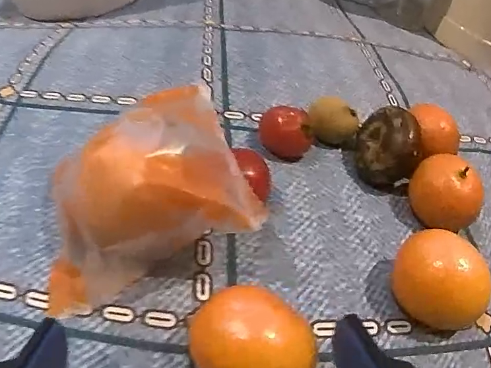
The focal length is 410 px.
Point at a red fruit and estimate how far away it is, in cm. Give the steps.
Location: (286, 132)
Opposite edges: (259, 129), (312, 135)
Span in pixels = √((312 - 259)² + (135 - 129)²) = 53 px
Physical span ≈ 2.8 cm
Distance from the camera = focal length · physical span / span in pixels = 410 · 2.8 / 53 = 21.7 cm
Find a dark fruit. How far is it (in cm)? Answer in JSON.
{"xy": [389, 150], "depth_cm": 18.5}
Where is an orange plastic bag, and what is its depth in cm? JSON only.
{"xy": [158, 180], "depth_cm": 12.8}
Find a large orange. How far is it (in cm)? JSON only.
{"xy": [257, 349], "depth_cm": 11.0}
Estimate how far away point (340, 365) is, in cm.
10.5
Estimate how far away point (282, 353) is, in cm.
11.0
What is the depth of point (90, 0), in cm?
32.2
